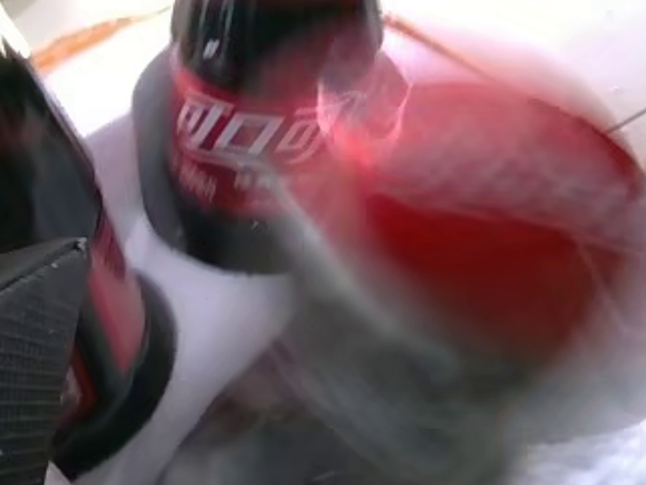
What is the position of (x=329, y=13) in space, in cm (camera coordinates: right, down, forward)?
(0.1, -5.1, 17.5)

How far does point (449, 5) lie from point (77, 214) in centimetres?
35.5

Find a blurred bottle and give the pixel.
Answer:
(463, 226)

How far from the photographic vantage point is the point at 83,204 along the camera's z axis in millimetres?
153

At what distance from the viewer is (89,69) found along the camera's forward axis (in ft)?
0.723

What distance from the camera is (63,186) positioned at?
146mm

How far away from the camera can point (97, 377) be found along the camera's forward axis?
6.47 inches

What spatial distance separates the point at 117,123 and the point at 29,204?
7.1cm

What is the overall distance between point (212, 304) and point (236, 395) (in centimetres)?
2.8

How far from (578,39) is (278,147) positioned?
0.315 m

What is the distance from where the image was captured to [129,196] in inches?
8.16

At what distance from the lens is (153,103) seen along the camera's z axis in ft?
0.646

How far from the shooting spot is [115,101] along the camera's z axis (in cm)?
20.9

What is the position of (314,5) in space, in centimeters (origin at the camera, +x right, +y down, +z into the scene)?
(-0.2, -5.3, 17.4)

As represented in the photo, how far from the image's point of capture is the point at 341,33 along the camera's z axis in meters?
0.178
